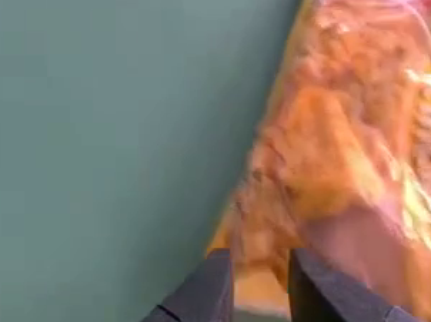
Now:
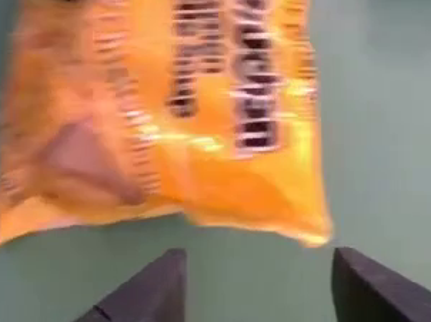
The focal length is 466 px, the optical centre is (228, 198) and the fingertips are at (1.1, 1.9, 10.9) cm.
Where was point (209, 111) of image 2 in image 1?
out of view
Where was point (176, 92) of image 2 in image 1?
out of view
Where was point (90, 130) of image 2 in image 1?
[385, 223]
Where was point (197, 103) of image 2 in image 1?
out of view
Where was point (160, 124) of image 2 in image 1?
out of view
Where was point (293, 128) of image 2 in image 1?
out of view
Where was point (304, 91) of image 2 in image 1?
out of view
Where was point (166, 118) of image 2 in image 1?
out of view
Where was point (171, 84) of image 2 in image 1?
out of view
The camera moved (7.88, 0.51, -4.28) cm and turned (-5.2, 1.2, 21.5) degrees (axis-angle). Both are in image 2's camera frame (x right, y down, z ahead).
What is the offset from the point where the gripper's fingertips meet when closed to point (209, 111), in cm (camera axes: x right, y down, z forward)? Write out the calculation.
Same point in image 1: out of view, so can't triangulate
Depth ≈ 15.4 cm
Right of the camera = (x - centre x) × depth / focal length = (209 - 228) × 15.4 / 466 = -0.6 cm
Down from the camera = (y - centre y) × depth / focal length = (111 - 198) × 15.4 / 466 = -2.9 cm
From the fingertips = (right, down, depth) - fingertips = (-0.6, -2.9, 15.4) - (1.1, 1.9, 10.9) = (-1.7, -4.8, 4.5) cm
Between the fingers? no
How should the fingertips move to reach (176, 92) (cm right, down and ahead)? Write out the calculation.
Same point in image 1: out of view, so can't triangulate
Depth ≈ 15.7 cm
Right of the camera = (x - centre x) × depth / focal length = (176 - 228) × 15.7 / 466 = -1.8 cm
Down from the camera = (y - centre y) × depth / focal length = (92 - 198) × 15.7 / 466 = -3.6 cm
From the fingertips = (right, down, depth) - fingertips = (-1.8, -3.6, 15.7) - (1.1, 1.9, 10.9) = (-2.9, -5.5, 4.8) cm
Between the fingers? no
